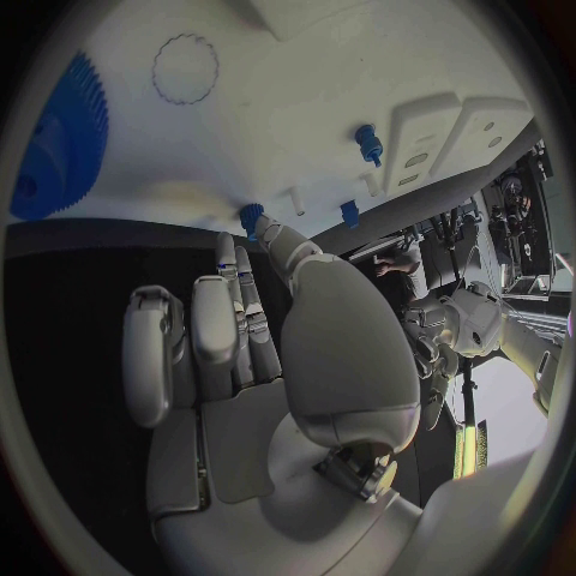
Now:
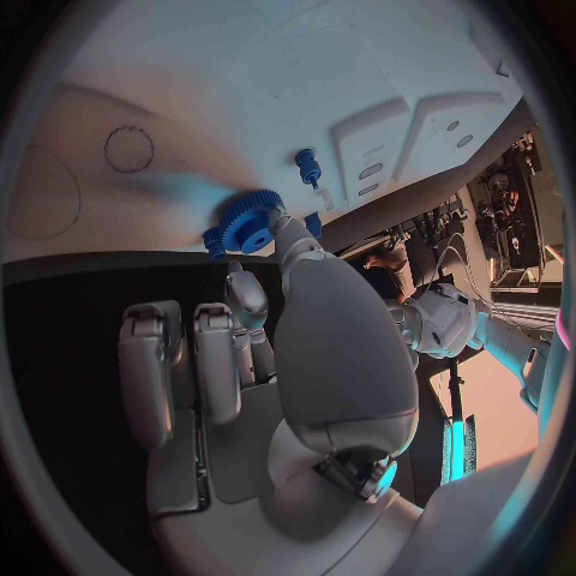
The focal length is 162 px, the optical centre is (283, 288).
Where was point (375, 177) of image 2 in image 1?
[417, 167]
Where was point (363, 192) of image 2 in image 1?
[402, 182]
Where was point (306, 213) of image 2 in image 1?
[344, 199]
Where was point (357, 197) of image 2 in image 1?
[396, 187]
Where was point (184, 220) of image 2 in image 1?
[225, 188]
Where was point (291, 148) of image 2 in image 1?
[355, 121]
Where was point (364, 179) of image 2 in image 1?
[408, 168]
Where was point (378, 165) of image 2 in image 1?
[424, 154]
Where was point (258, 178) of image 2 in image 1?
[316, 148]
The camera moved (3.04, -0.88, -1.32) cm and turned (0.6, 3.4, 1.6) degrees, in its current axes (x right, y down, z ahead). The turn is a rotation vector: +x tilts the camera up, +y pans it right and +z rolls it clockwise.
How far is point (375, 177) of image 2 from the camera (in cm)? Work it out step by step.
In image 1: (417, 167)
Lens distortion: too large to triangulate
Depth ≈ 12.7 cm
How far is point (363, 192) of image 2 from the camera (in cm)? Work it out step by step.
In image 1: (402, 182)
Lens distortion: too large to triangulate
Depth ≈ 15.4 cm
